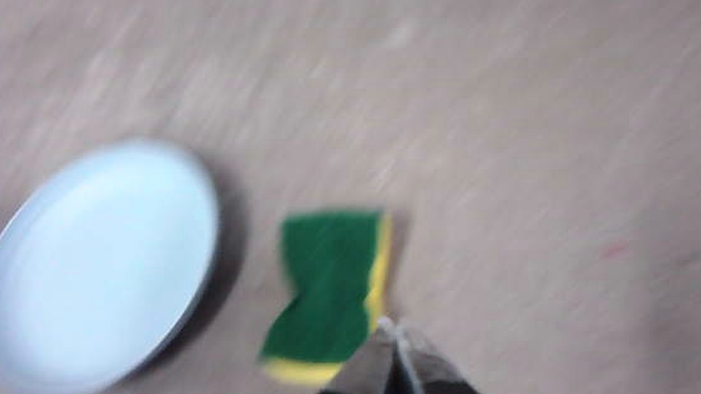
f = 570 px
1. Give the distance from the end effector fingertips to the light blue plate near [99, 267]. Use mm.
366 mm
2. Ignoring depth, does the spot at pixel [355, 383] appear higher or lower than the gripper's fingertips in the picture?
lower
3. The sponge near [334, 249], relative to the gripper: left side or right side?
left
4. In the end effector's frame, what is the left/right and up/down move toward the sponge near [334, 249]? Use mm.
37 mm to the left; 62 mm down
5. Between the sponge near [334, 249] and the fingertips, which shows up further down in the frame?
the fingertips
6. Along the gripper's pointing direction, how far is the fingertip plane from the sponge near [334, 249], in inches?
7.7 in
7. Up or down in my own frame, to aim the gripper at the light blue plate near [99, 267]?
down
